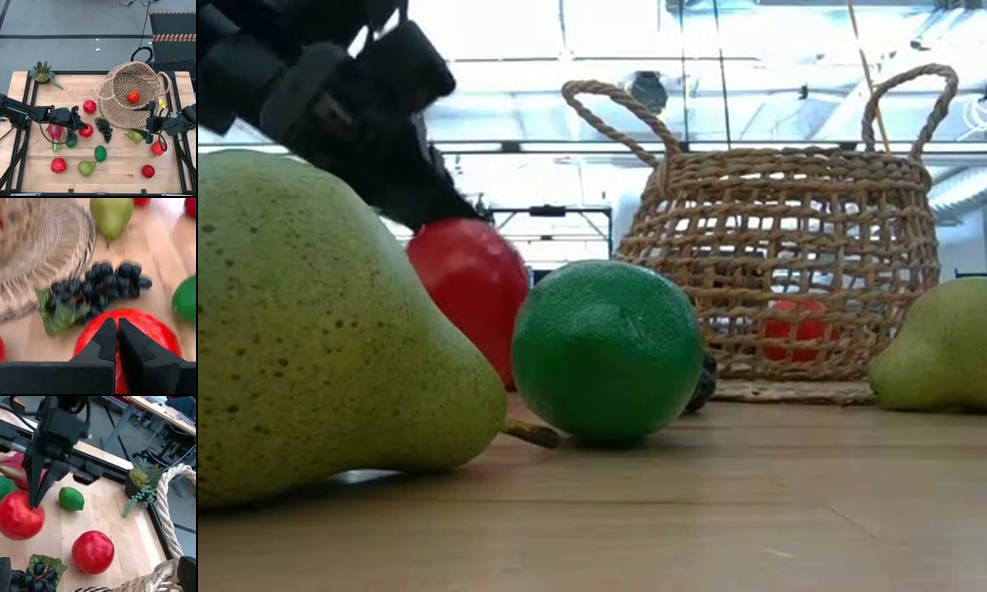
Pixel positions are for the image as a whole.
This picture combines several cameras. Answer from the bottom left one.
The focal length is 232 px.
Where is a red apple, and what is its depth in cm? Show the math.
Position in the image: (18, 515)
Endpoints: (2, 499), (37, 534)
Size in the image = √((37 − 2)² + (534 − 499)²) = 49 px
Real size ≈ 7.6 cm
Distance from the camera = focal length × real size ÷ size in the image = 232 × 7.6 ÷ 49 = 36.0 cm
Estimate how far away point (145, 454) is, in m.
3.228
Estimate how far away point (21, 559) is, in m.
0.412
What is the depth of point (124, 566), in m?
0.514
